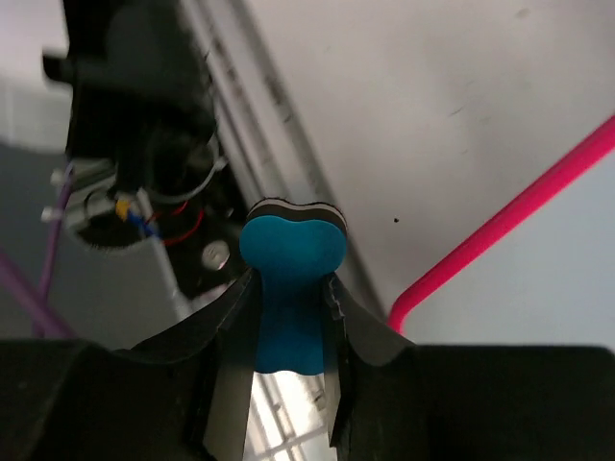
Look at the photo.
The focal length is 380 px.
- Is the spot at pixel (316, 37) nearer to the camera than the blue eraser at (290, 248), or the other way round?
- the blue eraser at (290, 248)
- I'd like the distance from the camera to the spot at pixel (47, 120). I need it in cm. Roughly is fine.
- around 16 cm
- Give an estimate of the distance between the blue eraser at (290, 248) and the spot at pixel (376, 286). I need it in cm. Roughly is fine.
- around 15 cm
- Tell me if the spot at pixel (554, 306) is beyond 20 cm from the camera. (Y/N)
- Y
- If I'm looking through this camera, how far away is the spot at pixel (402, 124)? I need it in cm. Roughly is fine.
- around 30 cm
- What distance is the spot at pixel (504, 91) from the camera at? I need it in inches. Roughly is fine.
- around 12 in
